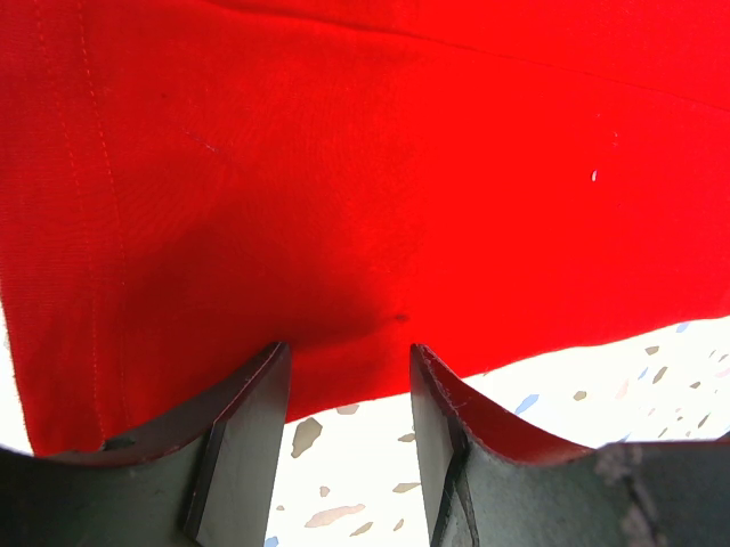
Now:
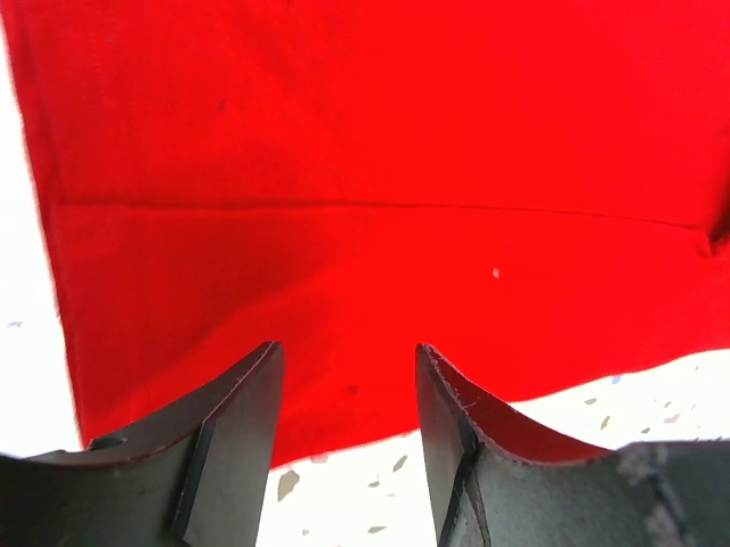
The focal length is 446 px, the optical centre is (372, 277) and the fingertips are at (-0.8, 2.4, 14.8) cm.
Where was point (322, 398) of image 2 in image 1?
[358, 331]
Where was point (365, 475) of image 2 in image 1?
[397, 427]
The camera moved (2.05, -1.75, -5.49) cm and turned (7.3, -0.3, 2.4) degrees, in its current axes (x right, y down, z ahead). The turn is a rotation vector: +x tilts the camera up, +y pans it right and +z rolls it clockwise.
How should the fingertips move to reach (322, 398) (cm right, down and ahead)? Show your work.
Same point in image 1: (358, 331)
Lens distortion: small
With the camera's turn undone = (358, 331) rotated by (-7.3, 0.3, -2.4) degrees = (364, 390)
Parallax in x = 364 − 322 = 42 px
Pixels from centre = 364 − 372 = -8 px
Depth = (focal length × move right − pixels from centre × move ahead) / parallax = (446 × 2.05 − (-8) × (-5.49)) / 42 = (914.3 − 43.92) / 42 = 870.38 / 42 = 20.7 cm
Right of the camera = (x − centre x) × depth / focal length = (322 − 372) × 20.7 / 446 = -2.3 cm
Down from the camera = (y − centre y) × depth / focal length = (398 − 277) × 20.7 / 446 = 5.6 cm
Offset = (right, down, depth) − fingertips = (-2.3, 5.6, 20.7) − (-0.8, 2.4, 14.8) = (-1.5, 3.2, 5.9) cm
Between the fingers? no
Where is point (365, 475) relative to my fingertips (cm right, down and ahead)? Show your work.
Same point in image 1: (397, 427)
Lens distortion: small
With the camera's turn undone = (397, 427) rotated by (-7.3, 0.3, -2.4) degrees = (409, 492)
Parallax in x = 409 − 365 = 44 px
Pixels from centre = 409 − 372 = 37 px
Depth = (focal length × move right − pixels from centre × move ahead) / parallax = (446 × 2.05 − 37 × (-5.49)) / 44 = (914.3 − (-203.13)) / 44 = 1117.43 / 44 = 25.4 cm
Right of the camera = (x − centre x) × depth / focal length = (365 − 372) × 25.4 / 446 = -0.4 cm
Down from the camera = (y − centre y) × depth / focal length = (475 − 277) × 25.4 / 446 = 11.3 cm
Offset = (right, down, depth) − fingertips = (-0.4, 11.3, 25.4) − (-0.8, 2.4, 14.8) = (0.4, 8.9, 10.6) cm
Between the fingers? no
